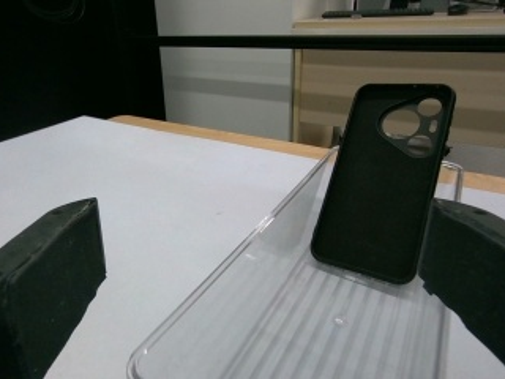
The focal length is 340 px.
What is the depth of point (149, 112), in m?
1.671
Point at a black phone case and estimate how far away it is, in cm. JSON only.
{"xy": [373, 217], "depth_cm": 26.9}
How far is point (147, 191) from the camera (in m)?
0.403
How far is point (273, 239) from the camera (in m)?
0.225
